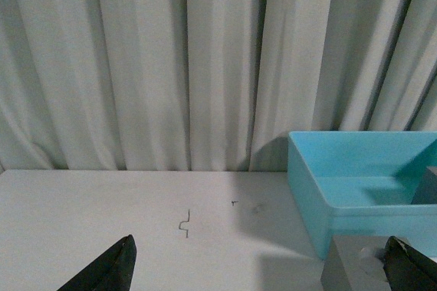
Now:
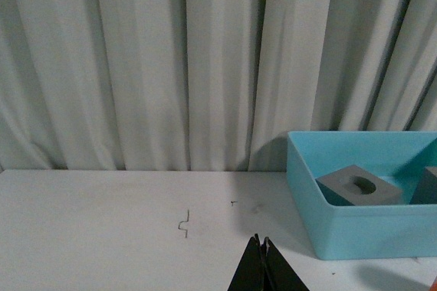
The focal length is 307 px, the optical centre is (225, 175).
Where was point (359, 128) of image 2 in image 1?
[360, 128]
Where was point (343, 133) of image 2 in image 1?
[344, 133]
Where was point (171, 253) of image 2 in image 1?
[171, 253]
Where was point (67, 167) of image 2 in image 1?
[68, 167]
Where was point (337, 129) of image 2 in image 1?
[338, 129]
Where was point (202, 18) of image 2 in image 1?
[202, 18]
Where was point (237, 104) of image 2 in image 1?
[238, 104]
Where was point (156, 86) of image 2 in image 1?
[157, 86]
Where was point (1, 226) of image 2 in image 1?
[1, 226]
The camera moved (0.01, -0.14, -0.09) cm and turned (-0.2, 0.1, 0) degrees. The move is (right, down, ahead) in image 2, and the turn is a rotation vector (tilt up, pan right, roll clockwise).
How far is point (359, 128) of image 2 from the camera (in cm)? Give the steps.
In image 1: (360, 128)
Lens distortion: small
With the camera's turn undone = (360, 128) rotated by (0.2, -0.1, 0) degrees = (359, 127)
Disparity in y = 127 - 128 = -1 px, too small to triangulate
Depth by eye: about 60.0 cm
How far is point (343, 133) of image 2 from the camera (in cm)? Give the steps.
In image 1: (344, 133)
Lens distortion: small
With the camera's turn undone = (344, 133) rotated by (0.2, -0.1, 0) degrees = (343, 132)
Disparity in y = 132 - 133 = -1 px, too small to triangulate
Depth by eye: about 57.5 cm
